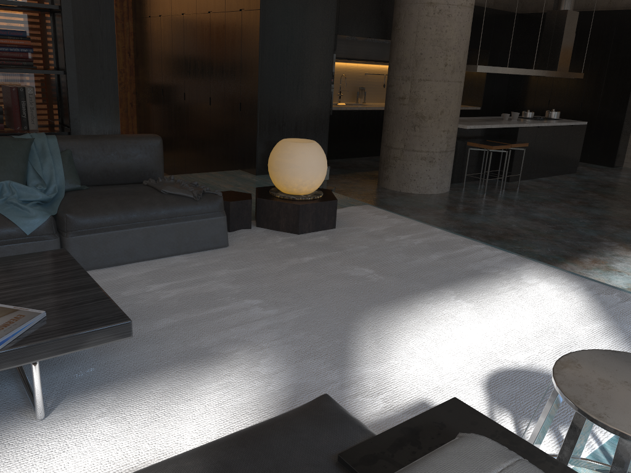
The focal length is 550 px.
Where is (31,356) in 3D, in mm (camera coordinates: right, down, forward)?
(-914, 386, 1761)

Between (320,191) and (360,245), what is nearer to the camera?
(360,245)

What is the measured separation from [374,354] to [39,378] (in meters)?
1.33

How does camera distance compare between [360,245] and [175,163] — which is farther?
[175,163]

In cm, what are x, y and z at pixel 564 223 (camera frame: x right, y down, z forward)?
(302, -15, 663)

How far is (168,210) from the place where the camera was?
133 inches

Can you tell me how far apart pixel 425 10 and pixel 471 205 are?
8.53ft

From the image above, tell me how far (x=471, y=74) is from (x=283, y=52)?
7.87 m

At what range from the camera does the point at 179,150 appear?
7.62 m

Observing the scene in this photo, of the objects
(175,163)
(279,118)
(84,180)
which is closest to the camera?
(84,180)

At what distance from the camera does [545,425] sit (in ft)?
5.59

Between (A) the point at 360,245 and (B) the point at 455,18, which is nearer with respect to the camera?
(A) the point at 360,245

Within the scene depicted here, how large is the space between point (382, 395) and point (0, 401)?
54.9 inches

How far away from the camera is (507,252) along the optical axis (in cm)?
396

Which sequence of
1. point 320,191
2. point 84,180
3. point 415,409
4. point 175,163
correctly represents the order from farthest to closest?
point 175,163 > point 320,191 > point 84,180 > point 415,409

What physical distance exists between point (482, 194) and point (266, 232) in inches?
190

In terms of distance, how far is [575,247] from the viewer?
5.71 m

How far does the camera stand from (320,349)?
2444mm

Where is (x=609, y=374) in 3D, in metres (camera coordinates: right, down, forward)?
(0.79, 0.37, 1.46)

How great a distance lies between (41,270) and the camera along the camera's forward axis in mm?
2327

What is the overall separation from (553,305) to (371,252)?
47.4 inches

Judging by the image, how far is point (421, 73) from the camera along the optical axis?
731 cm

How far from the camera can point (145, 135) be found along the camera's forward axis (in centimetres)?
379
